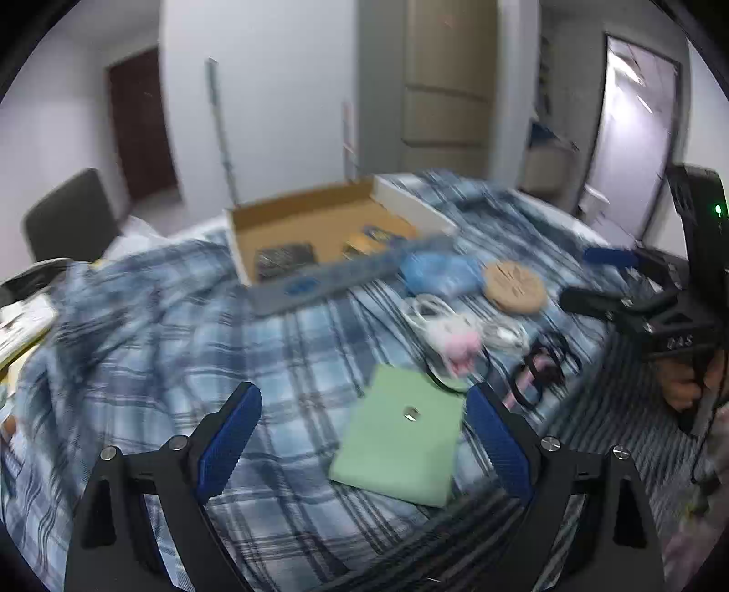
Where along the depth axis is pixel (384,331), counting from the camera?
242 millimetres.
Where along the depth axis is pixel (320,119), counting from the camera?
1192 millimetres.
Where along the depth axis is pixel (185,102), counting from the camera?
806 millimetres.
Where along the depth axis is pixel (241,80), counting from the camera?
875 millimetres.
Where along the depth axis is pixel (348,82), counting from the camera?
1105 millimetres.
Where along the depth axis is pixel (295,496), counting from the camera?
132 millimetres.
